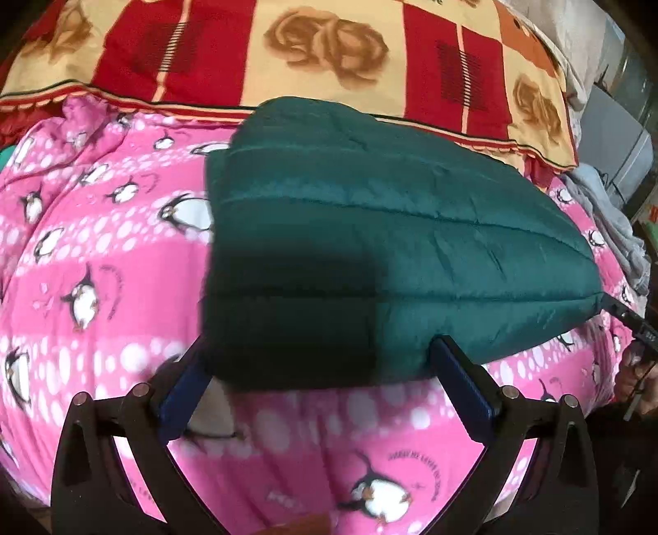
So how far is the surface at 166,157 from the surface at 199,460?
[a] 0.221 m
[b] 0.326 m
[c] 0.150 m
[b] 0.326 m
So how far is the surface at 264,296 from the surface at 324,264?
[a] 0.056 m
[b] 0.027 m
[b] 0.027 m
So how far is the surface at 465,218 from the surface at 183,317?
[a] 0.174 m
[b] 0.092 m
[a] 0.174 m
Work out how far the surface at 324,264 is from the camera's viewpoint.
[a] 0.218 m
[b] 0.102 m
[b] 0.102 m
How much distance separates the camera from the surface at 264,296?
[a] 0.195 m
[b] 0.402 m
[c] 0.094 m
[c] 0.094 m
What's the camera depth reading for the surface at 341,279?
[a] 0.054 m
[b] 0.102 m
[b] 0.102 m
